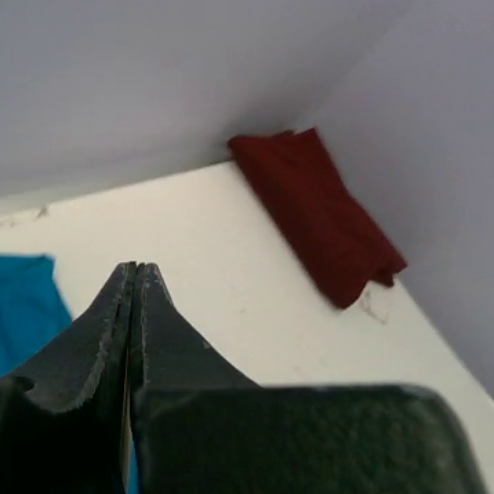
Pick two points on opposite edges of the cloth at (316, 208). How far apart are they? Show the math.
Real size ≈ 23.8 cm
Edge pixels: (268, 137), (366, 282)
Apparent size = √((366 - 268)² + (282 - 137)²) = 175 px
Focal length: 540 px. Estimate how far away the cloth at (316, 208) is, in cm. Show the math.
Depth = focal length × real size / apparent size = 540 × 23.8 / 175 = 73.4 cm
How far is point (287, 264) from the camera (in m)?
0.674
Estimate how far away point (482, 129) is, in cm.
68.6
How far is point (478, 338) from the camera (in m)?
0.739
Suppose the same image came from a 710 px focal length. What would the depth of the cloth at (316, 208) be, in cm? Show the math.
Depth = focal length × real size / apparent size = 710 × 23.8 / 175 = 96.6 cm
